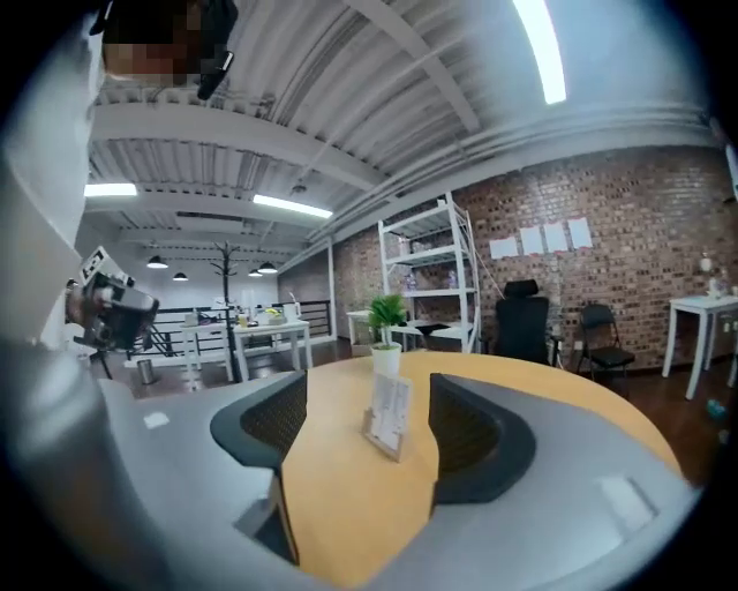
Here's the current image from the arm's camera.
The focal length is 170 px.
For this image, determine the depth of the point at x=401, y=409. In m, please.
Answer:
About 0.24 m.
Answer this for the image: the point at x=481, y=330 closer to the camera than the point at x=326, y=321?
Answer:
Yes.
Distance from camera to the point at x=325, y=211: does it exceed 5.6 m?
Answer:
No.
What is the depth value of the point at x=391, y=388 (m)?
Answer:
Close to 0.26 m.
